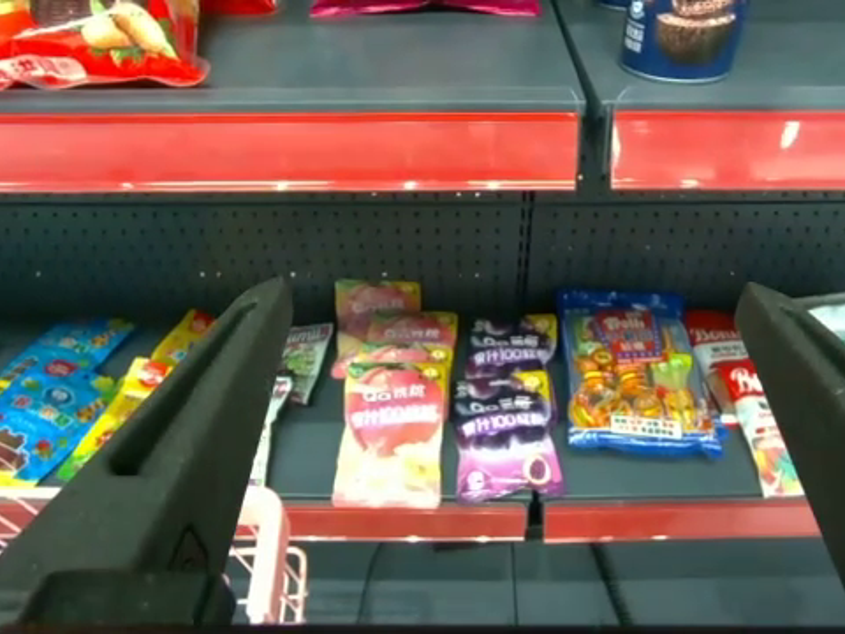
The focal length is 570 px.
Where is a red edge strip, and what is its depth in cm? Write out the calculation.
Location: (680, 150)
Endpoints: (824, 113), (824, 189)
Apparent size = 189 - 113 = 76 px
Real size ≈ 3.9 cm
Distance = focal length * real size / apparent size = 570 * 3.9 / 76 = 29.2 cm
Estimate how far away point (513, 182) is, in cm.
30.2
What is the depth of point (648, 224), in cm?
68.5
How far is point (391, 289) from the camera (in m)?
0.74
